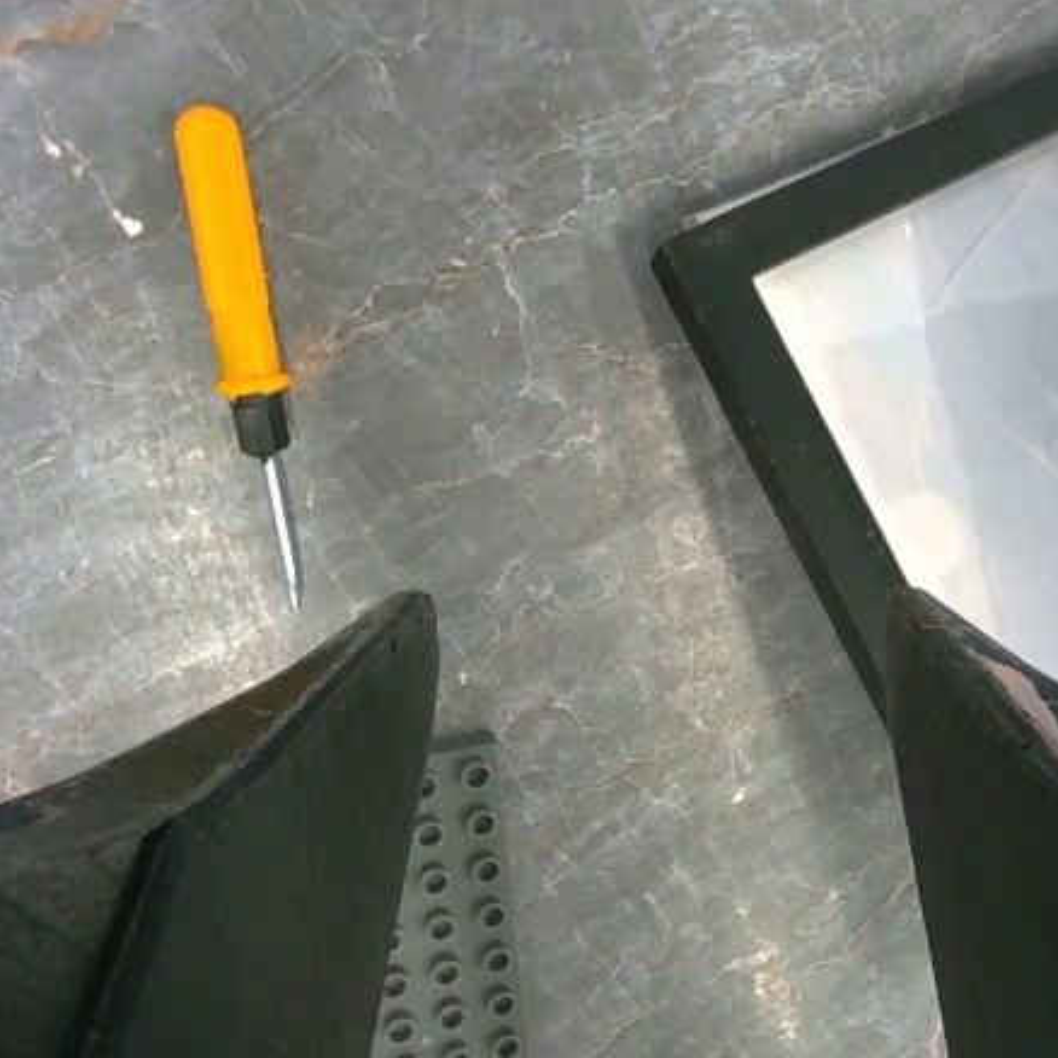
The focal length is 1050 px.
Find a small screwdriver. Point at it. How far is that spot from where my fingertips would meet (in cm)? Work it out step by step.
Where the fingertips would meet: pixel (657, 612), depth ~ 14.9 cm
Small screwdriver: pixel (208, 138), depth ~ 26.1 cm
Forward = object depth - fingertip depth = 26.1 - 14.9 = 11.2 cm
Right of the fingertips ~ -11.4 cm
Down from the fingertips ~ -10.5 cm
Straight-line distance = sqrt(forward**2 + right**2 + down**2) = sqrt(11.2**2 + (-11.4)**2 + (-10.5)**2) = 19.1 cm
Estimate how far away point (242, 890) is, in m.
0.080
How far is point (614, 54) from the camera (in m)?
0.303
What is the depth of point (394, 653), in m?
0.124
